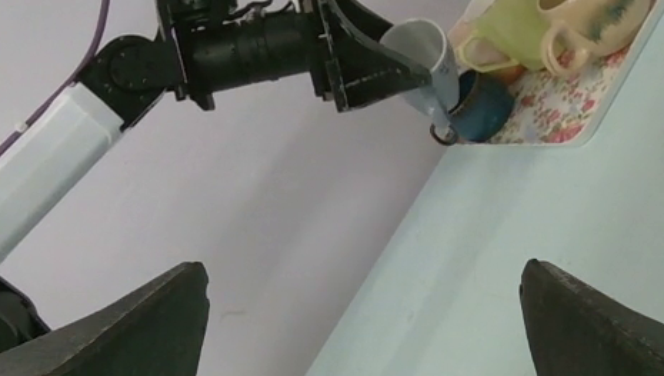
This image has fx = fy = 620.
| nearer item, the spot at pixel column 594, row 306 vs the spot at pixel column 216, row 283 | the spot at pixel column 594, row 306 |
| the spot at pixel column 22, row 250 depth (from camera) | 0.810 m |
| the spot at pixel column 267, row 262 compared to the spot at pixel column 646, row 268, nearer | the spot at pixel column 646, row 268 |
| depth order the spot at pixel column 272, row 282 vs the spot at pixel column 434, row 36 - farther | the spot at pixel column 272, row 282 |
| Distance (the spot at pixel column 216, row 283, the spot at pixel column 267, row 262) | 0.078 m |
